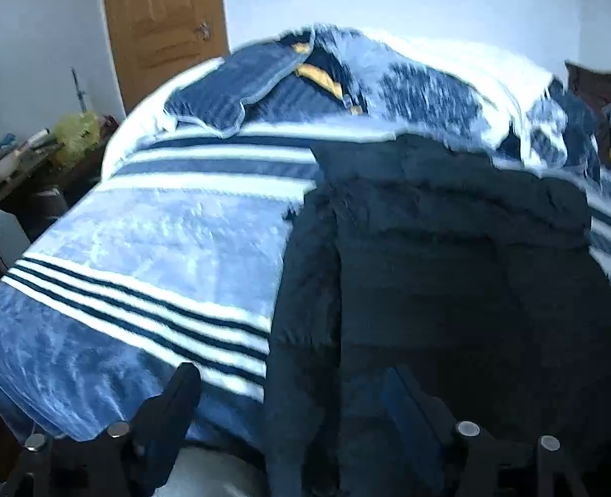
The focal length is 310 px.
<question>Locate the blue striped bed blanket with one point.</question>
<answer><166, 242></answer>
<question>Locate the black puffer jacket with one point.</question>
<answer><442, 268></answer>
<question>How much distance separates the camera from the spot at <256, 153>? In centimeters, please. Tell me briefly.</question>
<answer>Its depth is about 69 cm.</answer>
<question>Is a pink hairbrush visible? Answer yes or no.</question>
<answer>No</answer>
